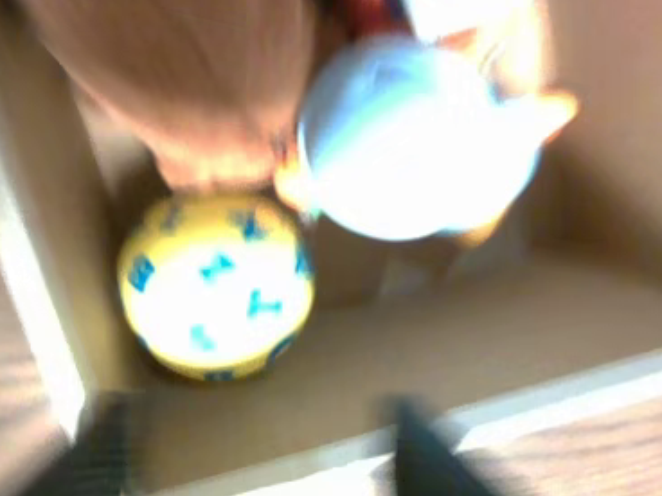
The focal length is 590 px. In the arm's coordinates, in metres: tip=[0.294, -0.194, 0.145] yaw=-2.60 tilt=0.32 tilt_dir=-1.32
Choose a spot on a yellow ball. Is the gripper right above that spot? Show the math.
Yellow ball: pixel (216, 277)
Spot straight below the gripper: (222, 286)
Gap right in the image ≈ -0.002 m
Gap up in the image ≈ 0.003 m
Image right, in the arm's axes = (cos(yaw), sin(yaw)) = (cos(-2.60), sin(-2.60)) = (-0.857, -0.516)
Image up, in the arm's axes = (-sin(yaw), cos(yaw)) = (0.516, -0.857)
Move = gap right · image right + gap up · image up = -0.002 · (-0.857, -0.516) + 0.003 · (0.516, -0.857) = (0.003, -0.002) m
Goal = tip + move = (0.294, -0.194) + (0.003, -0.002) = (0.297, -0.196) m
Distance to move = √(0.003² + (-0.002)²) = 0.004 m
Lined up (within 0.02 m)? 0.004 < 0.02, so yes
